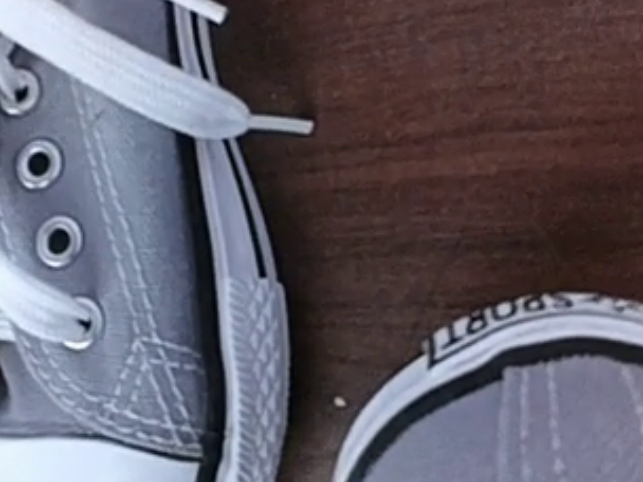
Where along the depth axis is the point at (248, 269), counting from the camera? approx. 14.2 centimetres
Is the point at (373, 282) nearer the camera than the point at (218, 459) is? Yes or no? no
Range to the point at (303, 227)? approx. 15.8 centimetres
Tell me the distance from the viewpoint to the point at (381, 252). approx. 15.1 centimetres
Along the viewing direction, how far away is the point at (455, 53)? approx. 14.6 centimetres
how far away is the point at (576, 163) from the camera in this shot approx. 13.7 centimetres
